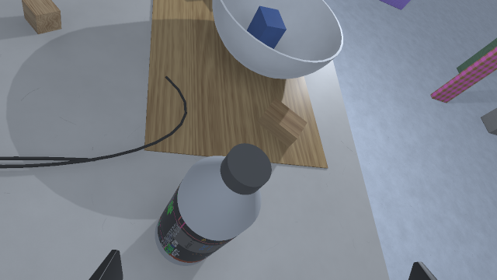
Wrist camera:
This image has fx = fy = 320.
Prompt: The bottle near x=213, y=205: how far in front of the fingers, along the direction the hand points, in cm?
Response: 8.6 centimeters.

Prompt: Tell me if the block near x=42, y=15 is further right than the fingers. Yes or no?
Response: No.

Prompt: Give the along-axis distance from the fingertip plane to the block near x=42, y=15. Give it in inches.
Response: 11.1 inches.

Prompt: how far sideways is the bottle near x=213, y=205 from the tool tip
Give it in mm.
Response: 30 millimeters left.

